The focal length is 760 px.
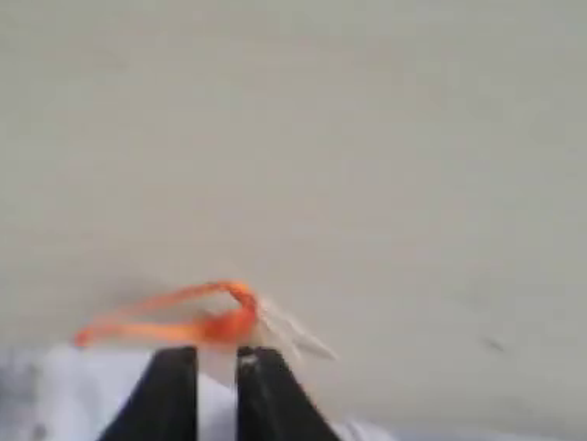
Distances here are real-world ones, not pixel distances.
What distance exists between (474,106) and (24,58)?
0.132m

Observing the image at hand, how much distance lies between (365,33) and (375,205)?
0.057m

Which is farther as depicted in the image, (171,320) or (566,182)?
(566,182)

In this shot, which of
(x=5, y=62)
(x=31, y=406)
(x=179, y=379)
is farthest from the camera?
(x=5, y=62)

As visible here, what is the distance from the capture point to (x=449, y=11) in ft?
0.801

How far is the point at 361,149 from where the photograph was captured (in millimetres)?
220

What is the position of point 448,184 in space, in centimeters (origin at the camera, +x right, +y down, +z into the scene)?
(4.3, -1.0, 22.2)

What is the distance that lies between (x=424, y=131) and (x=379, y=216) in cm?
3.1

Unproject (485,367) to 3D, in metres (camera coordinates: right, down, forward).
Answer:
(0.049, 0.037, 0.204)

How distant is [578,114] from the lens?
0.782 feet

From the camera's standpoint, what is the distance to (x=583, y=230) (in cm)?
22.4

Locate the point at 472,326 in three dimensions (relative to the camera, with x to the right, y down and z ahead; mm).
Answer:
(46, 28, 207)

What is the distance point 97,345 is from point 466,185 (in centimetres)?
11.1

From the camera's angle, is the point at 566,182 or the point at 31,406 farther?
the point at 566,182

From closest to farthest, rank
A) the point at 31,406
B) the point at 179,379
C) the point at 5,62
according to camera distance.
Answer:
1. the point at 179,379
2. the point at 31,406
3. the point at 5,62

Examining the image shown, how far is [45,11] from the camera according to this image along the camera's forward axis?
0.218 meters

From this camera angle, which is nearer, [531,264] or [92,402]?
[92,402]

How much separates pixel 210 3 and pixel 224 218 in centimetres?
7.0

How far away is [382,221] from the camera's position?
213mm

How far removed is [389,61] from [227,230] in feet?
0.245

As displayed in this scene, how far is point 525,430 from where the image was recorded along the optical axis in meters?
0.200

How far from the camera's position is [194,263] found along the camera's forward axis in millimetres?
199

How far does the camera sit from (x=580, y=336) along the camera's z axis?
8.36 inches
